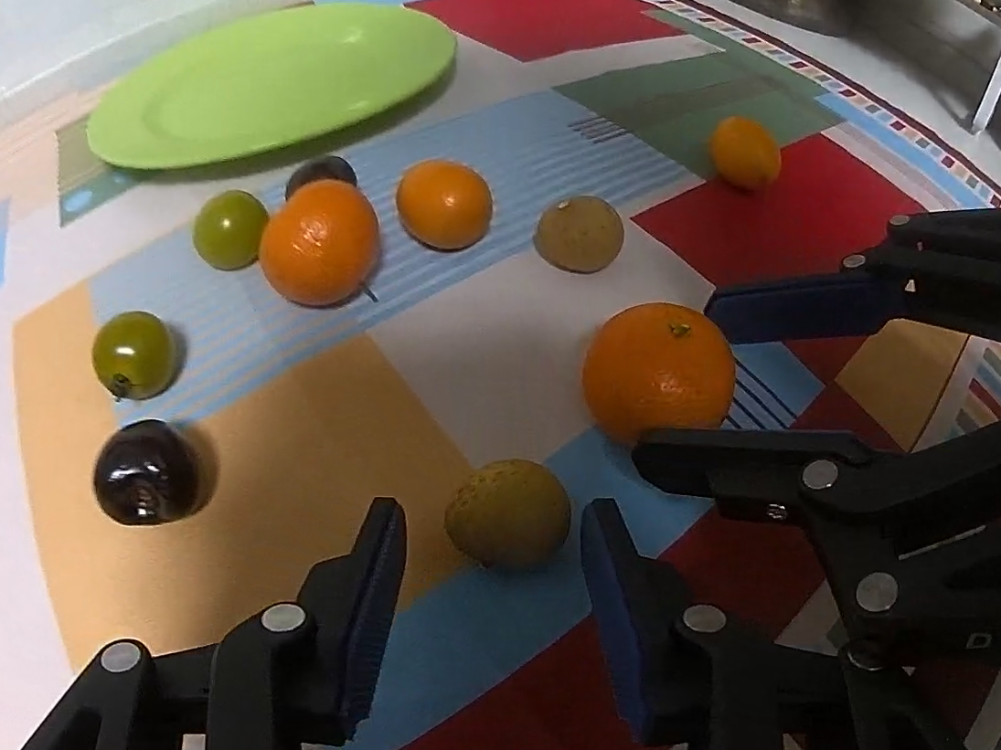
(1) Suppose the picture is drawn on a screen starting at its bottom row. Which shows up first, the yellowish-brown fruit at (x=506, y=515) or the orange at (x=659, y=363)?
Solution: the yellowish-brown fruit
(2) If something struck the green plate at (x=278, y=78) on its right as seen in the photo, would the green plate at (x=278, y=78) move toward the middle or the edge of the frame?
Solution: the edge
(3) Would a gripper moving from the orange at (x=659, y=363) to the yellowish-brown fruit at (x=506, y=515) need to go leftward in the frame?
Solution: yes
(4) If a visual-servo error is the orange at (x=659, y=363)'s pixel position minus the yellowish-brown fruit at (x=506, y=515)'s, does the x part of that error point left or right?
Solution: right
